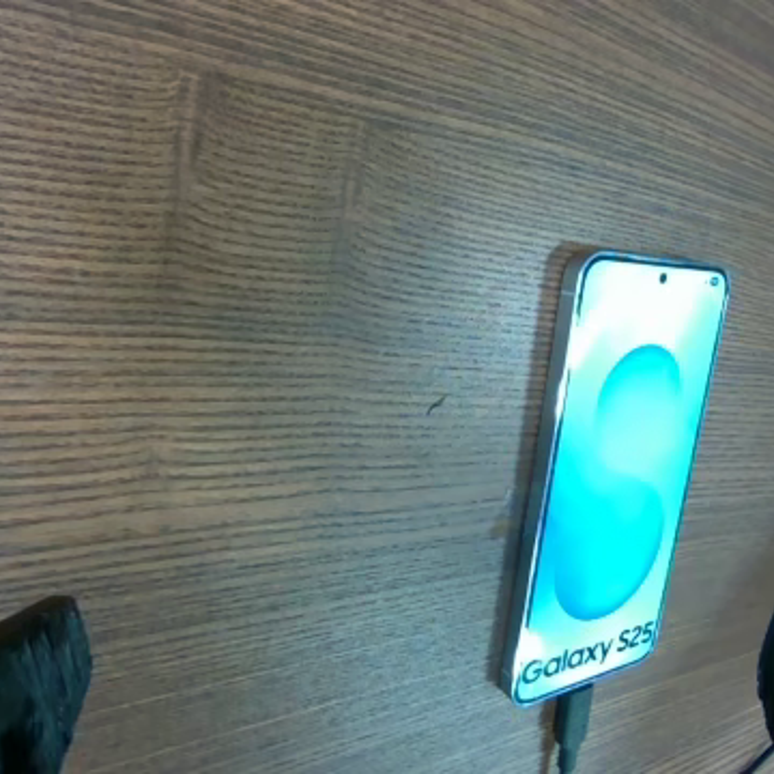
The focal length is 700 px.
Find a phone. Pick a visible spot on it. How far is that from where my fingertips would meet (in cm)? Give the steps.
Where the fingertips would meet: at (428, 635), depth ~ 9.5 cm
Phone: at (641, 304), depth ~ 20.7 cm
Forward = object depth - fingertip depth = 20.7 - 9.5 = 11.2 cm
Right of the fingertips ~ 6.2 cm
Down from the fingertips ~ -5.9 cm
Total distance = sqrt(forward**2 + right**2 + down**2) = sqrt(11.2**2 + 6.2**2 + (-5.9)**2) = 14.1 cm
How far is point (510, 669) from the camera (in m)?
0.220
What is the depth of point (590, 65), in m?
0.184
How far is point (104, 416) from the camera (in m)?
0.135
